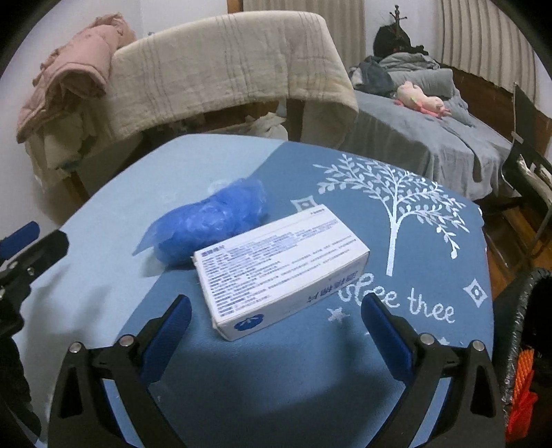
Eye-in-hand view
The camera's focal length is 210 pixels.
**Question:** How far away does pixel (285, 131) sit from the point where this was shot?
**Answer:** around 67 in

**Question:** Say how far pixel (270, 257) is from pixel (285, 131).
**Answer:** around 72 in

**Question:** closest to cam between pixel (373, 273) and pixel (219, 185)?
**Answer:** pixel (373, 273)

**Question:** Need depth of pixel (270, 257) from the camera.
**Answer:** around 5 in

**Question:** How do pixel (398, 80) and pixel (180, 298) compare, which is closer to the camera?
**Answer:** pixel (180, 298)

**Question:** How far from pixel (180, 298) is pixel (373, 273)?
**Answer:** around 5 in

**Question:** camera to pixel (321, 373) distance pls
**Answer:** around 4 in

